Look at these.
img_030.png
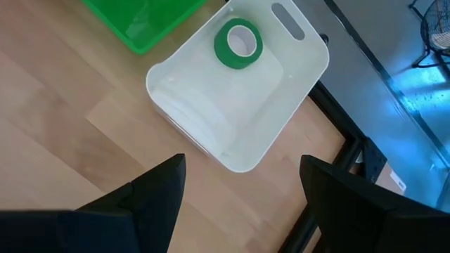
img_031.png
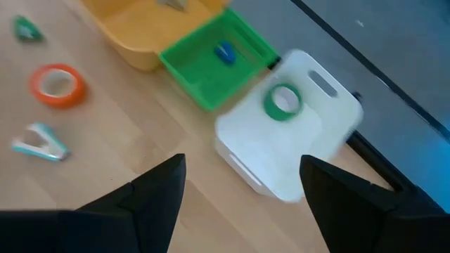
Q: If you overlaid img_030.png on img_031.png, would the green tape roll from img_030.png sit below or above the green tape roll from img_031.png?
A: above
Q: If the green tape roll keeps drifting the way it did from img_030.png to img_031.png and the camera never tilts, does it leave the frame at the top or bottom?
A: bottom
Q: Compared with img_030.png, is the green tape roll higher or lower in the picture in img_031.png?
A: lower
